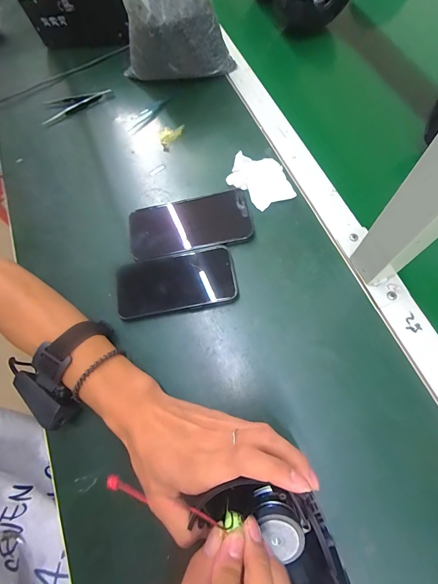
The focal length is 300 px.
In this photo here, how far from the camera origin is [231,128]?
0.45 metres

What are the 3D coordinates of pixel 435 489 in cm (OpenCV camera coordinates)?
(20.2, 18.4, 27.7)

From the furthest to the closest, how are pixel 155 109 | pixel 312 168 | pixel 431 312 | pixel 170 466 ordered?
pixel 431 312
pixel 155 109
pixel 312 168
pixel 170 466

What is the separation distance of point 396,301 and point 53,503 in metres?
0.46

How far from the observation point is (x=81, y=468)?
0.32m

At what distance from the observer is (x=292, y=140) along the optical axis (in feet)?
1.43

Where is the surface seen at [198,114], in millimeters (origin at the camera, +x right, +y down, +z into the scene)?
(-32, -279, 467)

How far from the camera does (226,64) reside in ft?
1.56

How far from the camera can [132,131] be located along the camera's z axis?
47.1cm

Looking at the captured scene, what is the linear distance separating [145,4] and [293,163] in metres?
0.28

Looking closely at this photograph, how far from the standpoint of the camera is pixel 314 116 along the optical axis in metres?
0.69

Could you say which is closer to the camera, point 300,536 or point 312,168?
point 300,536

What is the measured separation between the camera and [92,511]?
298mm

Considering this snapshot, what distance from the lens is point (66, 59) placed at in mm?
561

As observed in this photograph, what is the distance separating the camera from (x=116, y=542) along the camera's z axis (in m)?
0.28

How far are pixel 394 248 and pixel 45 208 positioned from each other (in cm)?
45.9

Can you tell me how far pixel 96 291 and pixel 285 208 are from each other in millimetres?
268

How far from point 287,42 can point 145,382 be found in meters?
0.67

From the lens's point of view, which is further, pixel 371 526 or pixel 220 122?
pixel 220 122

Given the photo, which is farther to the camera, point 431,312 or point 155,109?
point 431,312

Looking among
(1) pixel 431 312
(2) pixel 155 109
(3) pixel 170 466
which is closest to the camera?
(3) pixel 170 466

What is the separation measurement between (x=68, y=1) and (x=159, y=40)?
0.765 feet

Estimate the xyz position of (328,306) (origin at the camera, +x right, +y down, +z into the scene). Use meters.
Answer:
(0.126, 0.016, 0.342)
